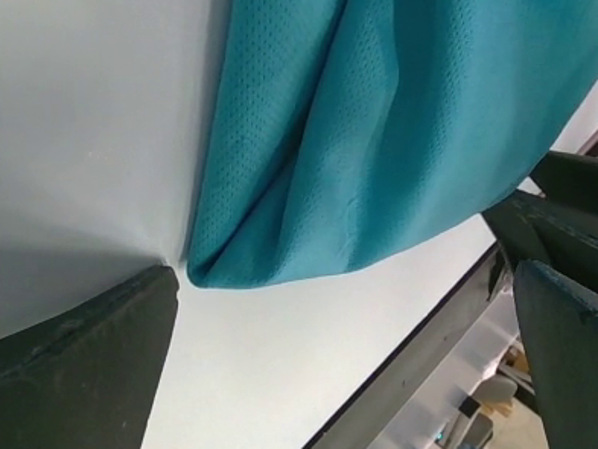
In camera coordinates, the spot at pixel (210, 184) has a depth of 14.2 centimetres.
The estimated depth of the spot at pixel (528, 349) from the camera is 13.6 centimetres.
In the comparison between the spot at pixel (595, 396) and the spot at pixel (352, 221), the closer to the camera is the spot at pixel (595, 396).
